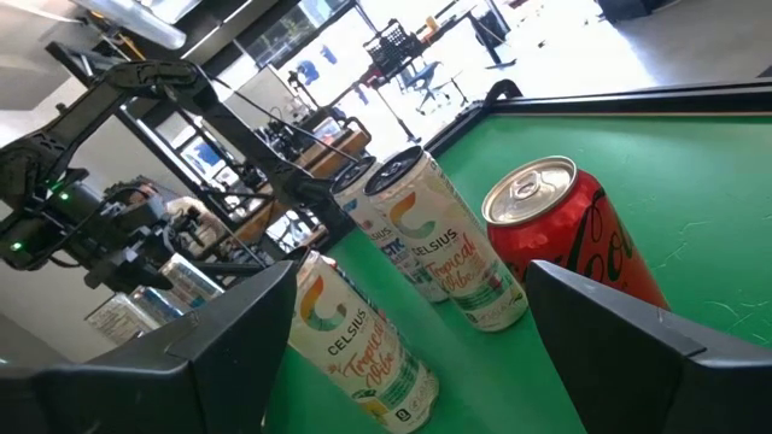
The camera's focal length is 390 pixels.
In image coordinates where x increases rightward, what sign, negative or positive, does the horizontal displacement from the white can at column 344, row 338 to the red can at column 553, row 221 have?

positive

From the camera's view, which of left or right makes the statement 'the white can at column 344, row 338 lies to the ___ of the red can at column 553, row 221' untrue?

right

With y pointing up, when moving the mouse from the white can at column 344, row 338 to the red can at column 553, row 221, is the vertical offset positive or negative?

positive

